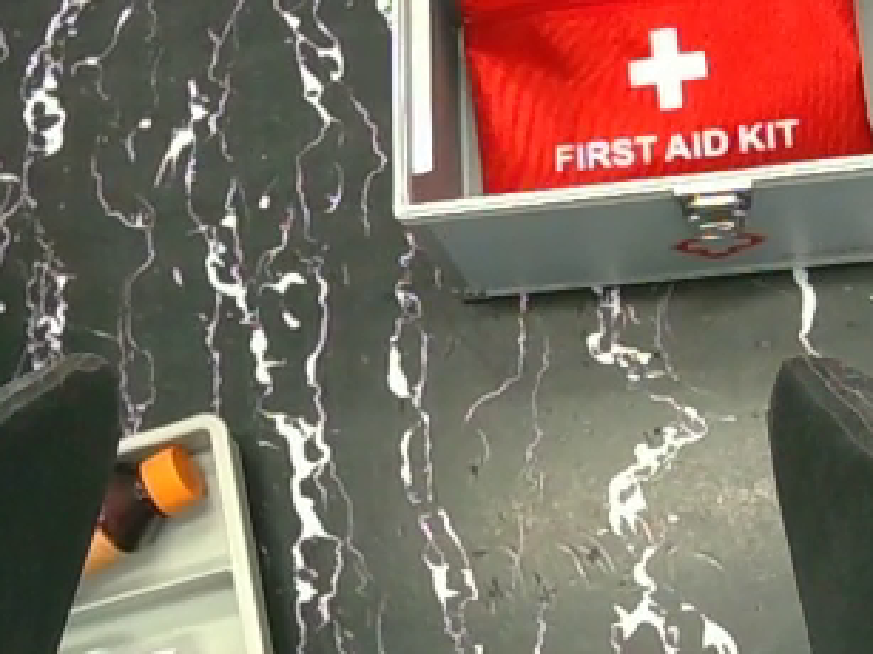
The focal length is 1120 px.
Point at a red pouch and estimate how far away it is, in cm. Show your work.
Pixel: (558, 81)
Endpoints: (467, 79), (856, 28)
Apparent size = sqrt((856 - 467)^2 + (79 - 28)^2) = 392 px
Physical size: about 18.3 cm
Depth = focal length * physical size / apparent size = 1120 * 18.3 / 392 = 52.3 cm
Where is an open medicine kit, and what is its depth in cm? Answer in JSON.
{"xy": [530, 220], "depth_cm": 45.5}
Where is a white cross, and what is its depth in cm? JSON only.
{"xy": [669, 69], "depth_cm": 51.9}
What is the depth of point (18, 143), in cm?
63.4
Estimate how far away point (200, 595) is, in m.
0.529
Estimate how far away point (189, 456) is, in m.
0.535
